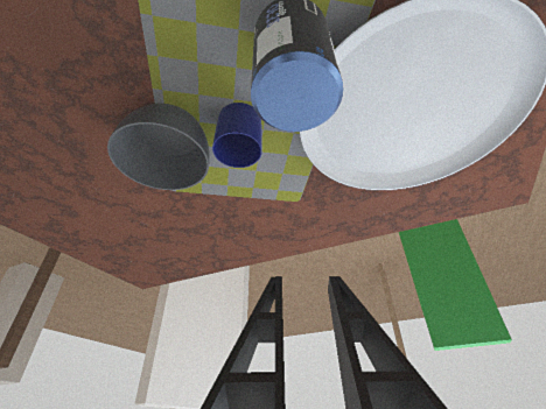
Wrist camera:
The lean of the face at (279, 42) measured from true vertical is 0°.
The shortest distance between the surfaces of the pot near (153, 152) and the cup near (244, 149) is 1 cm.
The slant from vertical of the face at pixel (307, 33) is 0°.
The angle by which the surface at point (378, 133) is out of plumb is 90°.
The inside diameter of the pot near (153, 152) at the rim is 11 cm.
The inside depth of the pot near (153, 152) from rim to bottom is 5 cm.
